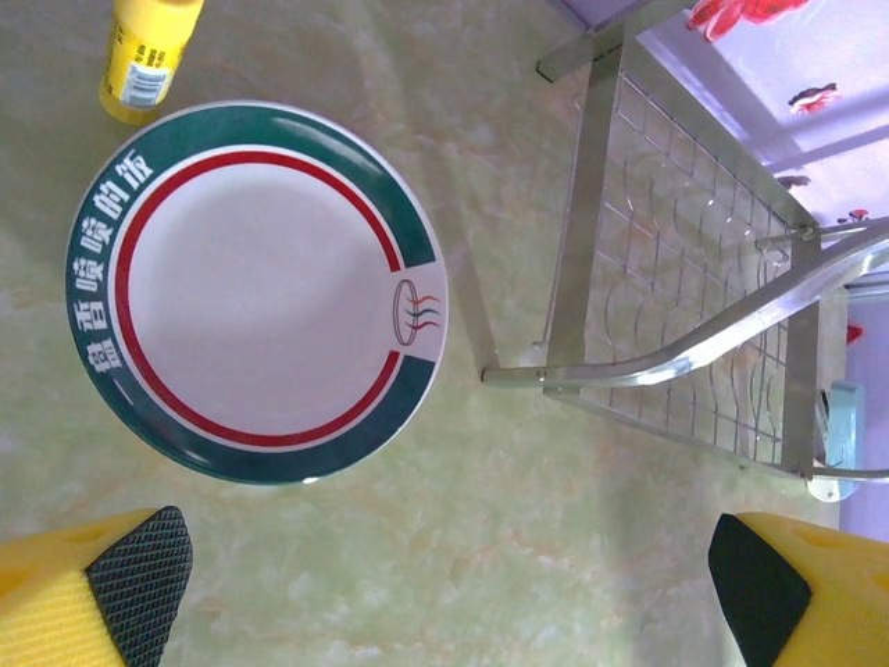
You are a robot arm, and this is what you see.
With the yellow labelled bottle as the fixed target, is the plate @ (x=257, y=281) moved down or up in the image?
up
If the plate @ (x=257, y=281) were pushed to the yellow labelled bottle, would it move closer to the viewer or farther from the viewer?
closer
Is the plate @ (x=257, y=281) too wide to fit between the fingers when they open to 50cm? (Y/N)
N
